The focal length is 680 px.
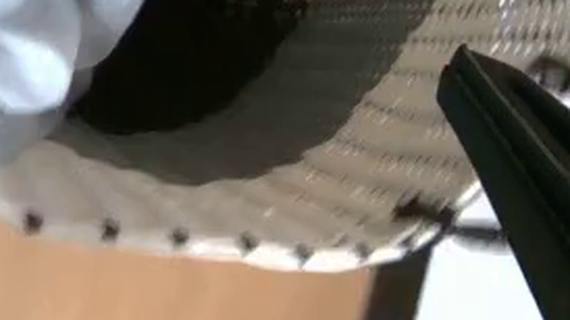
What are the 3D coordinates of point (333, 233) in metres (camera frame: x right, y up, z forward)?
(0.024, -0.039, 0.377)

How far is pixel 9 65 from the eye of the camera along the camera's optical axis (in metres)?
0.233

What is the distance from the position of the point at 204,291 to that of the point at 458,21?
497 millimetres

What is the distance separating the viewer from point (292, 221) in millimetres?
388

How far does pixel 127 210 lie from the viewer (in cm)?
31.7

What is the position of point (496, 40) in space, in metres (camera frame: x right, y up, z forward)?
(0.147, 0.087, 0.512)

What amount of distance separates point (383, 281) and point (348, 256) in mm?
744

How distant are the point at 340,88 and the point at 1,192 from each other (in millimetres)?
359

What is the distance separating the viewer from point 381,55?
1.871 ft

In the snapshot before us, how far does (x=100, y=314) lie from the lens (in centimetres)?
79.6

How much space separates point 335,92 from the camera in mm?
573

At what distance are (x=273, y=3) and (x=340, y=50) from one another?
0.129 m

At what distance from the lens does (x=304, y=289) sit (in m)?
0.995

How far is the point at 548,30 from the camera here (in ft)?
1.580

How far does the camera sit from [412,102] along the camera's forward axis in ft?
1.654

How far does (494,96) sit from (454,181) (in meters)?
0.225

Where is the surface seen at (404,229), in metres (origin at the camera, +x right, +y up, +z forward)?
(0.061, -0.036, 0.384)
